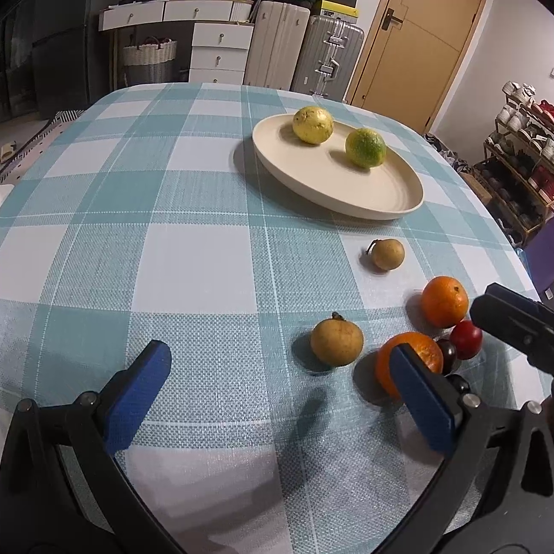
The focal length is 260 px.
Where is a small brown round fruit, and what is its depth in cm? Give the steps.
Position in the image: (388, 254)
Endpoints: (384, 239), (386, 272)
Apparent size = √((386 - 384)² + (272 - 239)²) = 33 px
True size ≈ 2.5 cm
Distance from the camera = focal length × true size / apparent size = 260 × 2.5 / 33 = 19.7 cm
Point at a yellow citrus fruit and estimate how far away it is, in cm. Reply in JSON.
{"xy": [313, 125], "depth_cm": 26.4}
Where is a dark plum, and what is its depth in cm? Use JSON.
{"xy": [447, 356], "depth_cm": 13.6}
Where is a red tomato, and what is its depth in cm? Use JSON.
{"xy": [466, 339], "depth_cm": 14.8}
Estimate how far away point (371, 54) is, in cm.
149.0
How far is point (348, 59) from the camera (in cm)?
118.2
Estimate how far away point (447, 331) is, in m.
0.177
